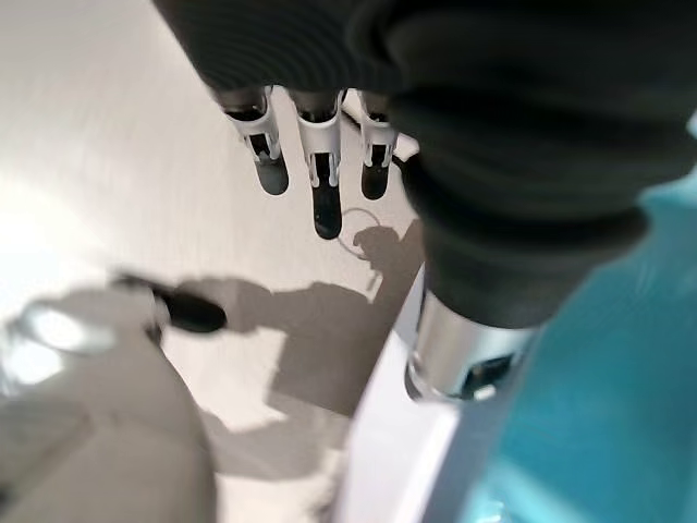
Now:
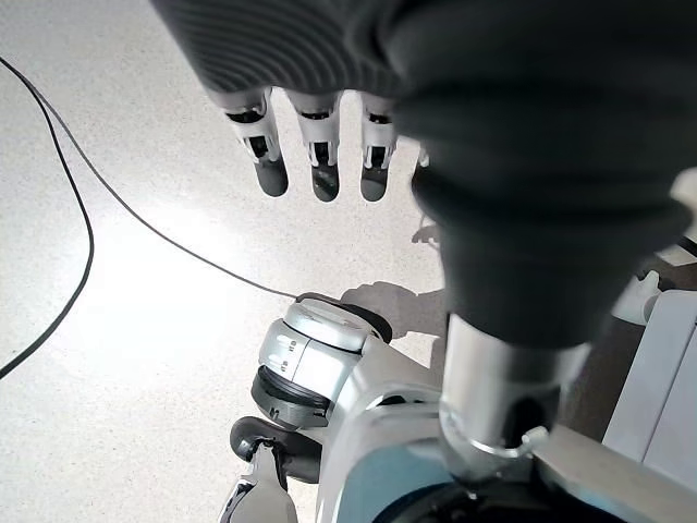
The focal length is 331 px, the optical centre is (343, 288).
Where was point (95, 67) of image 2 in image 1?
out of view
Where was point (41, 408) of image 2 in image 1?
out of view
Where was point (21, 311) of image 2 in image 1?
out of view
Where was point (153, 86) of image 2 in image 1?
out of view
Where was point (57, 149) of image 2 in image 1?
out of view
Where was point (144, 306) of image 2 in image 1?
out of view
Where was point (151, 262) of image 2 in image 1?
out of view
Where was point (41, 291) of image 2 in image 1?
out of view
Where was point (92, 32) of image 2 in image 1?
out of view
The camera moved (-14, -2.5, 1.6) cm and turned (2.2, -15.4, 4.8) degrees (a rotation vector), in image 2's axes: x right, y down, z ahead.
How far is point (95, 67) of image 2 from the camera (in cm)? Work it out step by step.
In image 1: out of view, so can't triangulate
Depth ~ 56.2 cm
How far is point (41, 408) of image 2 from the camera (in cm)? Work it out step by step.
In image 1: out of view, so can't triangulate
Depth ~ 55.5 cm
